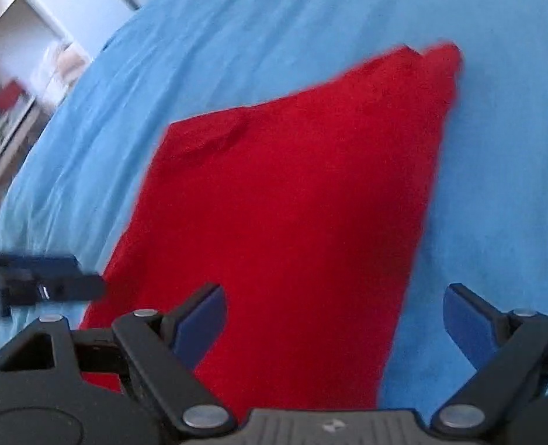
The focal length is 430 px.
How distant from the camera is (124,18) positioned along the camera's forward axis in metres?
0.896

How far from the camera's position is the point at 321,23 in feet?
1.265

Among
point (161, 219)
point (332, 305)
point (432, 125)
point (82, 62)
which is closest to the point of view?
point (332, 305)

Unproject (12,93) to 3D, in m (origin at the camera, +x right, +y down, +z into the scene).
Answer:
(-0.745, -0.341, 1.020)

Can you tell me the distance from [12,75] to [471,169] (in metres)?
1.216

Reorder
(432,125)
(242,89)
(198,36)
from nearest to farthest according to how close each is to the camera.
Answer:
(432,125) < (242,89) < (198,36)

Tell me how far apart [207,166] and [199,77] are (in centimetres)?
21.0

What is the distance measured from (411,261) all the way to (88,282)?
0.201m

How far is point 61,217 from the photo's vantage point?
17.47 inches

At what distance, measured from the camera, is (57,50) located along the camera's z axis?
1.040 meters

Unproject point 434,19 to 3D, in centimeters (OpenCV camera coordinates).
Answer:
(12.5, -16.2, 30.2)

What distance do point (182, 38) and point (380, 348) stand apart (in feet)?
1.685

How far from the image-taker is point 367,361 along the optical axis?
0.553ft

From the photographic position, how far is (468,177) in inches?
8.36

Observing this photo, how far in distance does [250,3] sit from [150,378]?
20.87 inches

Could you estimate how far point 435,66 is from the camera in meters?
0.228

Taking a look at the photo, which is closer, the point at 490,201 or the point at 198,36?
the point at 490,201

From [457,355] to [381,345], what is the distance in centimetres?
3.3

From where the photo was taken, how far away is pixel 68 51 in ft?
2.944

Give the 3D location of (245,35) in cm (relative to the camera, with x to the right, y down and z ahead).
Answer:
(-3.7, -20.8, 45.6)

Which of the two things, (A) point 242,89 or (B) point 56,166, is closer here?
(A) point 242,89

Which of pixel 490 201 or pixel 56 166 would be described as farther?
pixel 56 166

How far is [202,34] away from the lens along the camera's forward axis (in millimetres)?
516
